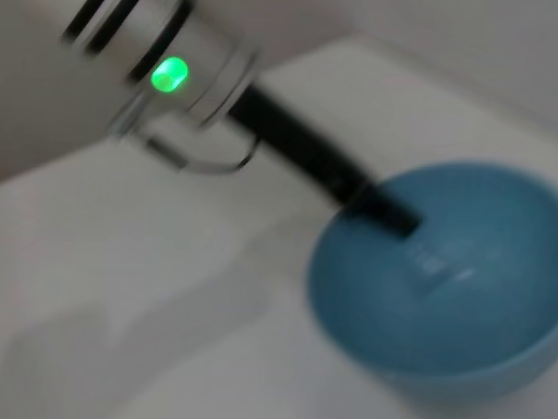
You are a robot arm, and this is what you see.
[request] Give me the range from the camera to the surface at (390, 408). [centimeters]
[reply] The camera is 37.9 centimeters from the surface at (390, 408).
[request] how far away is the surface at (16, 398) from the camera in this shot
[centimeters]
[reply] Maybe 45.0 centimeters.
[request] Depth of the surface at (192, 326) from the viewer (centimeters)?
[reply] Around 46.2 centimeters.
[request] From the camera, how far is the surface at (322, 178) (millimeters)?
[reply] Close to 355 millimeters.
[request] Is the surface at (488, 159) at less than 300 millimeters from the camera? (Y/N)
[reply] N
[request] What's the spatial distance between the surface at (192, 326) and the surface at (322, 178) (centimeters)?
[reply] Best guess: 16.8 centimeters.
